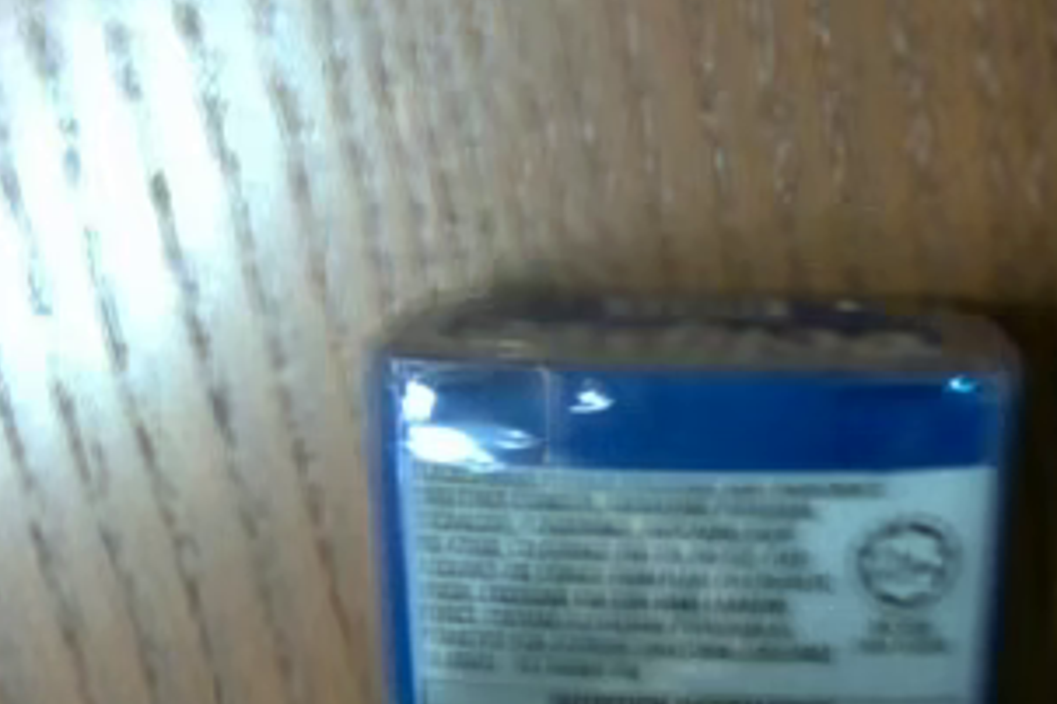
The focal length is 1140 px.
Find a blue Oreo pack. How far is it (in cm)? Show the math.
Pixel: (687, 478)
Opposite edges: (393, 658), (985, 658)
Size in pixels = 985 − 393 = 592 px
Real size ≈ 4.0 cm
Distance from the camera = focal length × real size / size in pixels = 1140 × 4.0 / 592 = 7.7 cm
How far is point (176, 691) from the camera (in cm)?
9.8
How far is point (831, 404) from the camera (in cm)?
7.1
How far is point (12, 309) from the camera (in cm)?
8.9
